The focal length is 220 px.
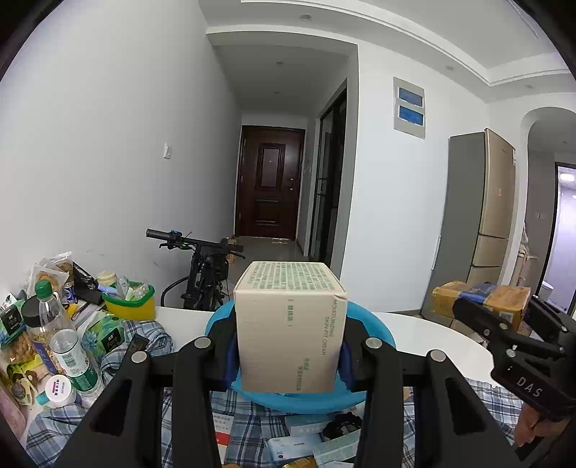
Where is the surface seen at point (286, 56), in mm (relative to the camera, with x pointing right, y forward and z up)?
(-8, 1625, 1864)

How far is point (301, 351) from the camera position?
78mm

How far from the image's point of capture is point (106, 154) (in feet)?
1.976

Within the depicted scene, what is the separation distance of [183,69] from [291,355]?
168.9cm

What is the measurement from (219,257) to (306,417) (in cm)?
127.7

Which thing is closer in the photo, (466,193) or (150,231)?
(150,231)

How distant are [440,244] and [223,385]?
213.6 centimetres

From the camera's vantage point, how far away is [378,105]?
136.5cm

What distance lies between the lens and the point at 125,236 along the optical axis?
2.718 ft

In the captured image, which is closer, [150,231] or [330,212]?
[150,231]

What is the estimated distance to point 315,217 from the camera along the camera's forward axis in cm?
323.2

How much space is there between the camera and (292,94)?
8.792 feet

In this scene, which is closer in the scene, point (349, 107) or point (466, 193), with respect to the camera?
point (466, 193)

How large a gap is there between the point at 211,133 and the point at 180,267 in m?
1.410

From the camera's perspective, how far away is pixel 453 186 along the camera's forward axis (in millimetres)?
1474

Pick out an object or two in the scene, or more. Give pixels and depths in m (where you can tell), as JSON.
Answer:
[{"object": "checked cloth", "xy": [248, 425], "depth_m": 0.255}, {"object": "blue plastic basin", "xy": [374, 329], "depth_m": 0.402}, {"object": "white round table", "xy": [439, 346]}, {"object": "carton", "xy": [479, 299]}, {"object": "yellow basket", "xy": [131, 304], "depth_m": 0.396}, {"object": "beige skin-cream box", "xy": [290, 324], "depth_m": 0.077}]

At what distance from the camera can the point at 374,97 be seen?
1.343 meters

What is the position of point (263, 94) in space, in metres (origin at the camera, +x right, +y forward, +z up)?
(-0.360, 2.744, 2.210)
